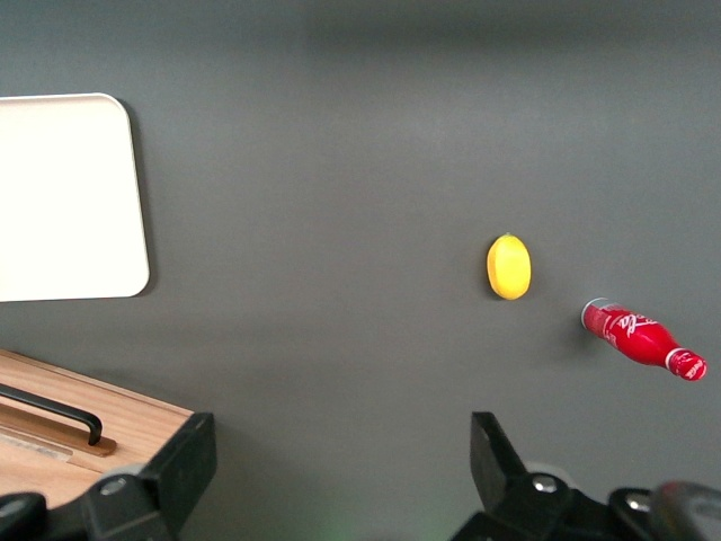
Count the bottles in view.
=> There is one bottle in view.
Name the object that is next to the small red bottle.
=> A yellow lemon is next to the red bottle.
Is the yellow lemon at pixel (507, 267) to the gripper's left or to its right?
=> Right.
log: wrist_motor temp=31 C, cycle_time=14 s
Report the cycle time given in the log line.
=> The cycle time is 14 s.
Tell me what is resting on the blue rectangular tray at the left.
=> The rectangular tray at the left is white rather than blue, and nothing is resting on the part in view.
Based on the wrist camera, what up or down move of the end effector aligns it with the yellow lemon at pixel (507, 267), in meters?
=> Up 0.008 m.
